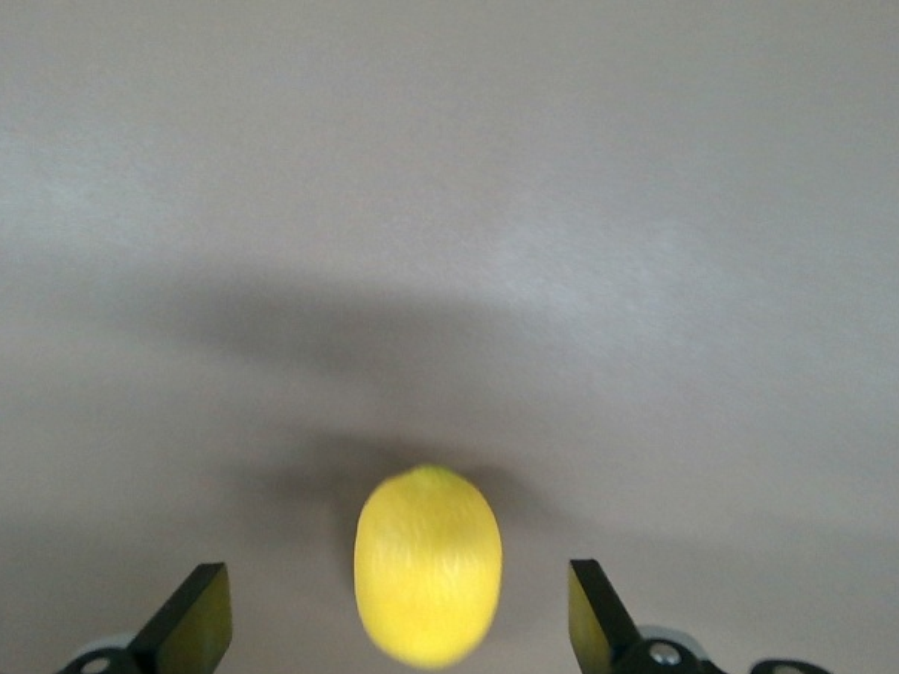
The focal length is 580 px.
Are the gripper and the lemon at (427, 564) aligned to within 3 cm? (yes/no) yes
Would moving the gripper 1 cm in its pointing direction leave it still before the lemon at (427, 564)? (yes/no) yes
